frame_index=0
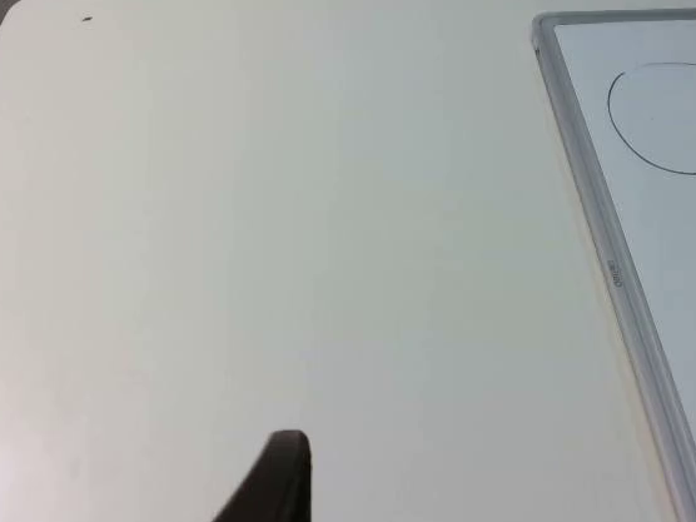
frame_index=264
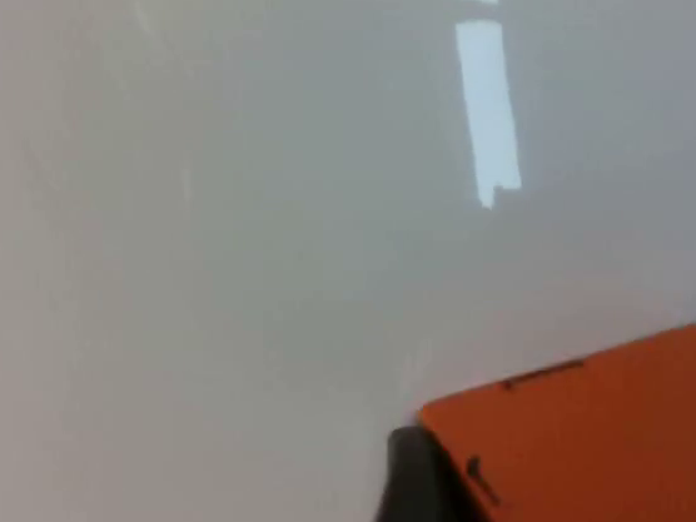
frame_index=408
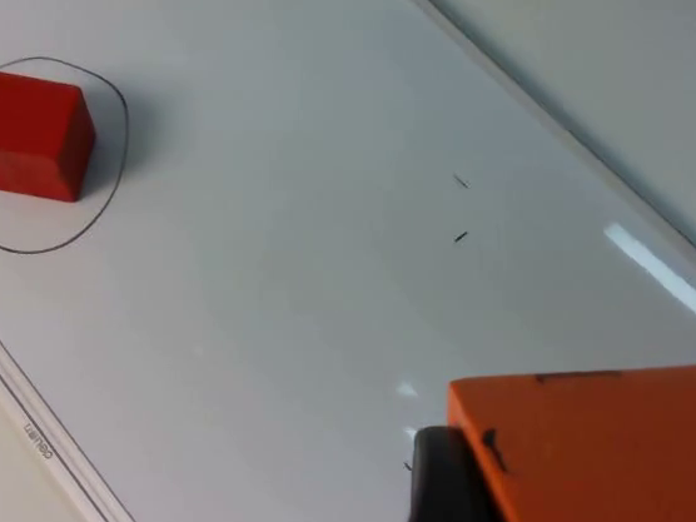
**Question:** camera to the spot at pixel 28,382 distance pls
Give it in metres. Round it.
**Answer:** 0.42 m

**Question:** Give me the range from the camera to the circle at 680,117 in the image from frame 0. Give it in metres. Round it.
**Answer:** 0.58 m

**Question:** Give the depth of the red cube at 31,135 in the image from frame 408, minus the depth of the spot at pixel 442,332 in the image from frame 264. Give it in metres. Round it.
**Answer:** 0.28 m

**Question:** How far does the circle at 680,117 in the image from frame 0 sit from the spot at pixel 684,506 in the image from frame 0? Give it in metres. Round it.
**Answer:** 0.31 m

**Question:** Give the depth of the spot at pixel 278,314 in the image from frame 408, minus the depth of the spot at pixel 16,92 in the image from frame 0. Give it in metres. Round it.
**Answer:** -0.19 m

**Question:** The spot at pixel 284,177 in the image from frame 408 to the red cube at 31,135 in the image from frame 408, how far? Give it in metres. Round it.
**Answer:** 0.15 m

